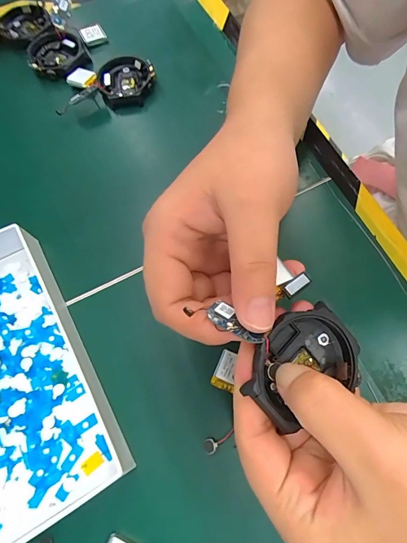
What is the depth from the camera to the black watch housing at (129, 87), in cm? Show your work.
Opposite edges: (96, 83), (154, 83)
Real size across the view ≈ 5.1 cm
Size in the image = 154 - 96 = 58 px
Focal length ≈ 340 px
Depth = focal length * real size / size in the image = 340 * 5.1 / 58 = 29.9 cm
